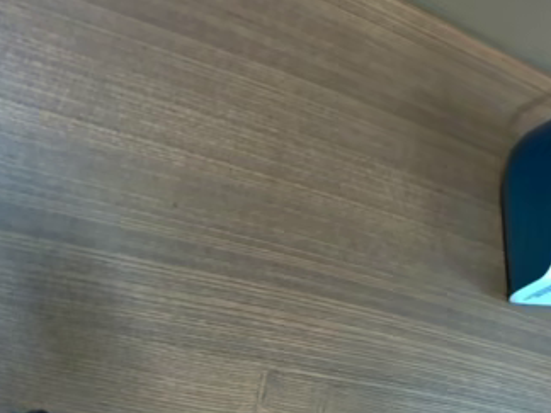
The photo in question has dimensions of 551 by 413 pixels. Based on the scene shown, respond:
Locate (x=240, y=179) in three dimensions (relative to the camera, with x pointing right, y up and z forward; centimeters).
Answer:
(-2.0, 1.6, 33.5)

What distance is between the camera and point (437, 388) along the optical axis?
328 mm

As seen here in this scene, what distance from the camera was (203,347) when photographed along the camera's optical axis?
29.8cm

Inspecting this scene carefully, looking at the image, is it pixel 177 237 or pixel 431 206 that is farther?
pixel 431 206

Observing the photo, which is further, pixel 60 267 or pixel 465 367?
pixel 465 367

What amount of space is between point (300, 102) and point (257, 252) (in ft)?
0.345

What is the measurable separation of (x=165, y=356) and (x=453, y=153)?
0.782 feet

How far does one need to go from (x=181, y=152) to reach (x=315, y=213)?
0.087 m

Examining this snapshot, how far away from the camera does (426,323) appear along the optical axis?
13.36 inches

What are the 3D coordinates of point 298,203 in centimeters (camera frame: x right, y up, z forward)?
(1.5, 0.2, 34.1)

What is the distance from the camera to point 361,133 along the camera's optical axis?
1.213ft

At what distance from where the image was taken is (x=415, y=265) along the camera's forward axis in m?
0.351

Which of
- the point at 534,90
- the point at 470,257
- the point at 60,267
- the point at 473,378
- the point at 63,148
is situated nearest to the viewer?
the point at 60,267

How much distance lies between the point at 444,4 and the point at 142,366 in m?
0.331

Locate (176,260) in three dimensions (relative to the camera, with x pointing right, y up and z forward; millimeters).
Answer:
(-53, -30, 309)

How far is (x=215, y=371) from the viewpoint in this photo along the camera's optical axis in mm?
295

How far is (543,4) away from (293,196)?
23.3cm

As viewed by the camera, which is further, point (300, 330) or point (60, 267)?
point (300, 330)

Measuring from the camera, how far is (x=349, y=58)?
38.6cm

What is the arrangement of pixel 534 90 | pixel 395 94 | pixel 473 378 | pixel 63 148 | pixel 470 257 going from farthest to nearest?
pixel 534 90 > pixel 395 94 > pixel 470 257 > pixel 473 378 > pixel 63 148

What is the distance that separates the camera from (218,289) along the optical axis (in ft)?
1.018

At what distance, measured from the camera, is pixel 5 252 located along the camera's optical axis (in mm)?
287

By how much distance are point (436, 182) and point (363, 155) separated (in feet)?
0.186
